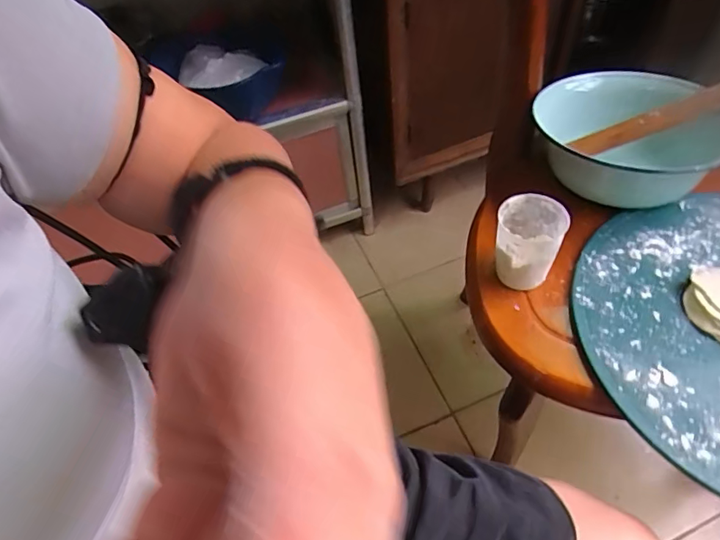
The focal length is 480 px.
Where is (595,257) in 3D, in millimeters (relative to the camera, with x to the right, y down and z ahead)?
(243, -12, 490)

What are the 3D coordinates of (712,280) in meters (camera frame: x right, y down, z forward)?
(0.329, 0.010, 0.441)

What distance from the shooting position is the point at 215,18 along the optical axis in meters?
1.120

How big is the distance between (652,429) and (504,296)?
0.171m

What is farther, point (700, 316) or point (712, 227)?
point (712, 227)

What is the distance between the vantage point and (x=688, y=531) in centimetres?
67.7

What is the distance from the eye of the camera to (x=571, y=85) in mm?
603

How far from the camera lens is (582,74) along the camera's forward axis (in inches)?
23.45

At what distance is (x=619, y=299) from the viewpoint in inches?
17.89

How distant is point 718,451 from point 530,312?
182 millimetres

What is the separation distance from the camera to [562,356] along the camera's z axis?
0.438 metres

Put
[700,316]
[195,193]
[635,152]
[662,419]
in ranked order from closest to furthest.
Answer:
[195,193] → [662,419] → [700,316] → [635,152]

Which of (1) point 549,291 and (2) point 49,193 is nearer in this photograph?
(2) point 49,193

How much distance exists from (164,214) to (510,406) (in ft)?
1.280

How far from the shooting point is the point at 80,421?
0.198 metres

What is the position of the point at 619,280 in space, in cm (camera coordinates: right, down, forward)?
(25.6, 1.1, 46.8)

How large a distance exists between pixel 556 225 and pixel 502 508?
261 mm

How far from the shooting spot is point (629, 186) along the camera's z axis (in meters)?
0.498

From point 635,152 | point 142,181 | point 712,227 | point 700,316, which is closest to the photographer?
point 142,181

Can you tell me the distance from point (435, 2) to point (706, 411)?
68.3cm

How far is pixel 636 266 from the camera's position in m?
0.479

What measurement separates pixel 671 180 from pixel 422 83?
575mm

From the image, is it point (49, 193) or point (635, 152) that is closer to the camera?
point (49, 193)
